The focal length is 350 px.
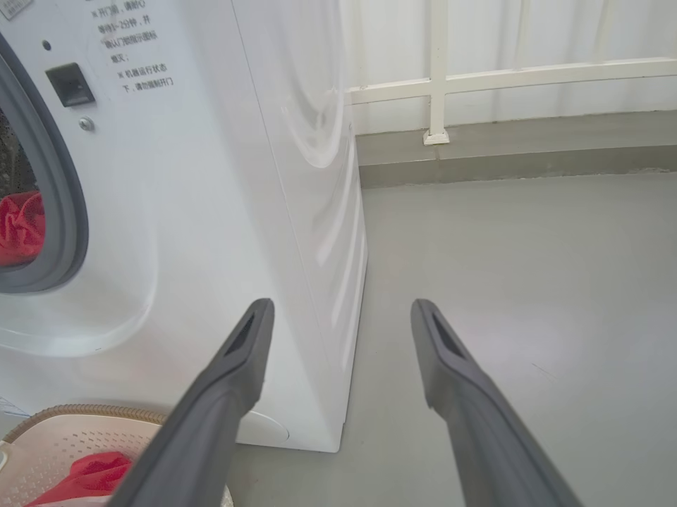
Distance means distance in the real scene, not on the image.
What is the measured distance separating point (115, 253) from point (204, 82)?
186 millimetres

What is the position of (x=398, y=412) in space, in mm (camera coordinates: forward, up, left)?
(510, -243, -90)

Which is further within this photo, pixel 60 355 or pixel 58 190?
pixel 60 355

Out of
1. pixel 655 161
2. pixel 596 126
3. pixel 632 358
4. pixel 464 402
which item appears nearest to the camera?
pixel 464 402

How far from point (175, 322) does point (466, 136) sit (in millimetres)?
1101

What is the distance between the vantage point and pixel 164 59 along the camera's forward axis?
0.17 metres

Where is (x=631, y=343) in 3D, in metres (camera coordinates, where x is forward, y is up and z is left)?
(0.547, -0.145, -0.475)

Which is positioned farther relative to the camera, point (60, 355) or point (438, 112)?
point (438, 112)

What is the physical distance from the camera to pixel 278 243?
0.26 meters

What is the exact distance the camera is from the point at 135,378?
0.38 meters

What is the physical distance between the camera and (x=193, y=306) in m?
0.29

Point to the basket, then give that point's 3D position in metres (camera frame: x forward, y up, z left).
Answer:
(43, 437), at (0.417, -0.243, 0.391)

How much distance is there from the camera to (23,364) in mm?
411

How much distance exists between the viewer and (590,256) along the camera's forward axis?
72.3 centimetres

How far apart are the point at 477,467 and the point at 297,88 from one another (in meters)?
0.32

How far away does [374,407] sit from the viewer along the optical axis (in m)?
0.52

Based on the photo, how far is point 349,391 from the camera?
54.6 cm

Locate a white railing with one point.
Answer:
(515, 70)

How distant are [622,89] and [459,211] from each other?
0.71 meters
